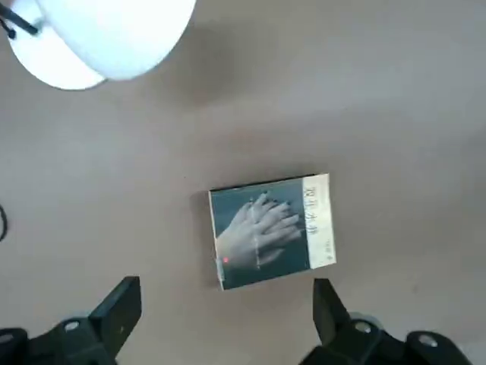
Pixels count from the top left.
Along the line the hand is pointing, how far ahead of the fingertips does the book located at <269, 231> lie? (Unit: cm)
Around 33.5cm to go.
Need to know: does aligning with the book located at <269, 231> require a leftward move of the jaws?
No.
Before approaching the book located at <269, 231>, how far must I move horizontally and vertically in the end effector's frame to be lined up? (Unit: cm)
You'd move 4.5cm right and 6.7cm down.
